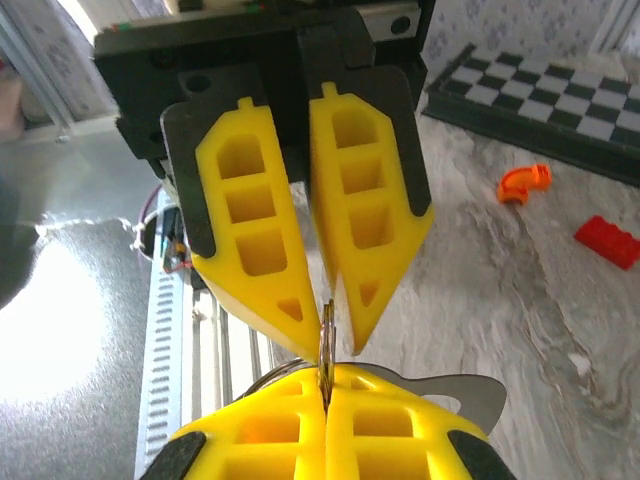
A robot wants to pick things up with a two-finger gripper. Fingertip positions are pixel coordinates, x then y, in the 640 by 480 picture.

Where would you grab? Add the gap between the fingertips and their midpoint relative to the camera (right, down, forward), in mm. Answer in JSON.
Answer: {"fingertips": [[501, 172], [536, 196]], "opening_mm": 58, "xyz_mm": [262, -75, 516]}

